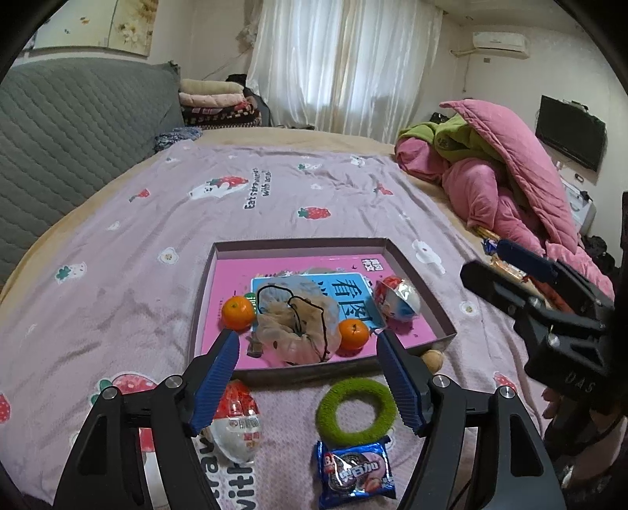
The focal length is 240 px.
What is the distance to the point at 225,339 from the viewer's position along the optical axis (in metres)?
0.103

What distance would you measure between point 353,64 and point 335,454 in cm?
303.3

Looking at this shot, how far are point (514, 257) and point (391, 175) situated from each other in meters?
0.728

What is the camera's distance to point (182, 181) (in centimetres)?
57.8

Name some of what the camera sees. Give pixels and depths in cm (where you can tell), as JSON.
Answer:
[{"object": "gauzy drawstring pouch", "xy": [294, 326], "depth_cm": 25.0}, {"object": "foil-wrapped egg toy", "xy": [396, 300], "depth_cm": 27.4}, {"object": "shallow pink-lined box", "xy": [423, 290]}, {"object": "green fuzzy ring", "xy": [355, 406]}, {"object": "cookie packet", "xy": [355, 473], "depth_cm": 14.3}, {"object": "strawberry-print blanket", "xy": [164, 220], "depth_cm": 42.7}]

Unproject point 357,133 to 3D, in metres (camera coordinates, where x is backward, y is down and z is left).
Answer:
(-2.535, -1.624, -0.568)

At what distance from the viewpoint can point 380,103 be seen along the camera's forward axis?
90.98 inches

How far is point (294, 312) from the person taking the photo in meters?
0.252

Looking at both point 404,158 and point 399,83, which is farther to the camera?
point 399,83

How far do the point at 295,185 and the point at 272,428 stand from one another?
575 mm

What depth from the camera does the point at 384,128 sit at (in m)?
2.541

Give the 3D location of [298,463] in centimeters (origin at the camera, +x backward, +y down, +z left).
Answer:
(-16.5, 17.3, 1.1)

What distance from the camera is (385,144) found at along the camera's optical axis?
1410 mm

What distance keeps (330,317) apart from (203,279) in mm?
177

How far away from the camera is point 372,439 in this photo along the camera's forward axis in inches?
6.75

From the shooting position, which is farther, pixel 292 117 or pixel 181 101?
pixel 292 117

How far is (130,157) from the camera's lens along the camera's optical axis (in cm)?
77.1

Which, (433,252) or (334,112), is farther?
(334,112)
